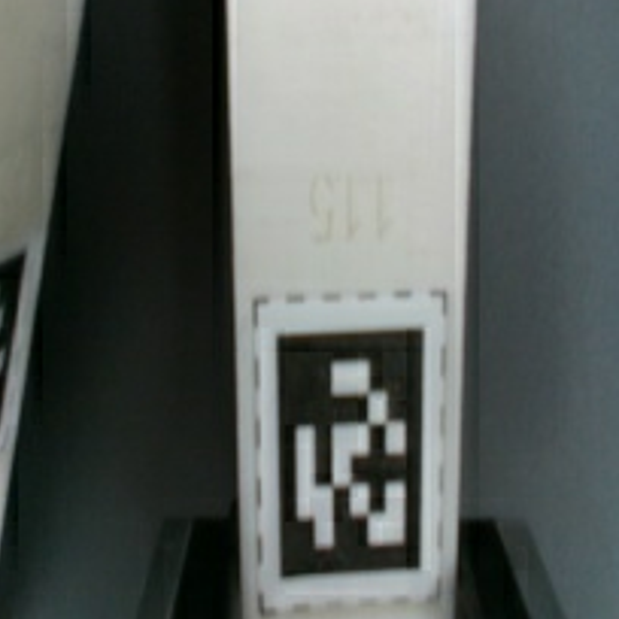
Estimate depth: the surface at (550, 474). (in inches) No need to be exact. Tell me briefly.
Somewhere near 5 inches.

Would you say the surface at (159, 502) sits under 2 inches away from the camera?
no

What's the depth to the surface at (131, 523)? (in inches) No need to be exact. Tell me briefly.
Roughly 5 inches from the viewpoint.

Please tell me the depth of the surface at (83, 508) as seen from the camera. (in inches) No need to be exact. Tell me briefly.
Roughly 5 inches from the viewpoint.

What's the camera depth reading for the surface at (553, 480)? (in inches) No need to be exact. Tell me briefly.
About 5 inches from the camera.

